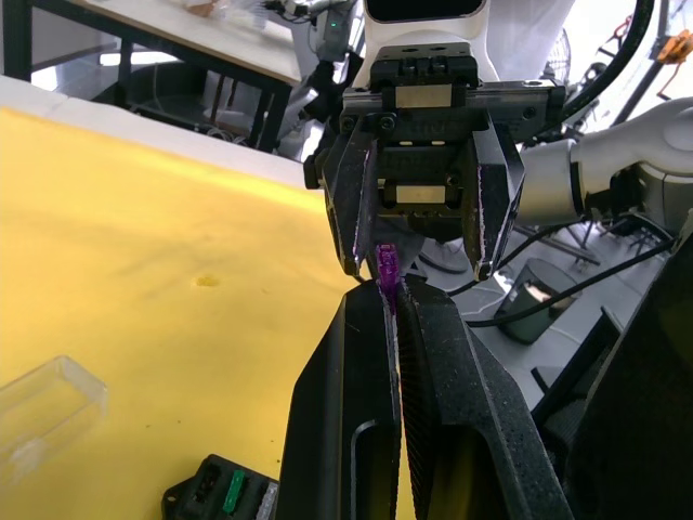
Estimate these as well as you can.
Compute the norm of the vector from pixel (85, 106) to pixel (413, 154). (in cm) 56 centimetres
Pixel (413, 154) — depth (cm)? 16 centimetres
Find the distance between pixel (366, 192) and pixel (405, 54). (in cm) 7 centimetres
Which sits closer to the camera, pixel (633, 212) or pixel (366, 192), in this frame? Pixel (366, 192)
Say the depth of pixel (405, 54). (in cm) 16 centimetres
